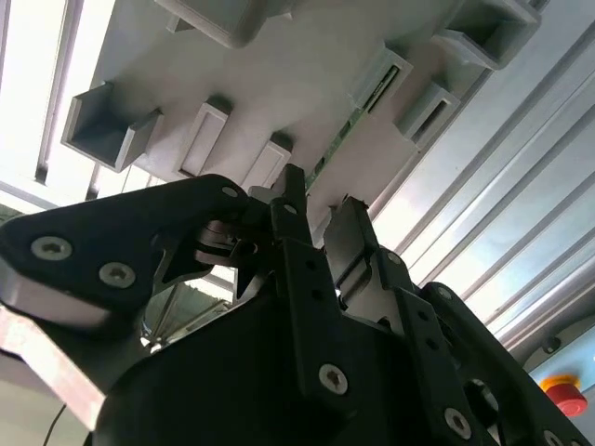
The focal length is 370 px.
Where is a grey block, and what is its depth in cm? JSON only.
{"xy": [110, 139], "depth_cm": 23.8}
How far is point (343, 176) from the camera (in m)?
0.263
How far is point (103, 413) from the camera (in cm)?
5.5
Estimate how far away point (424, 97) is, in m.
0.222
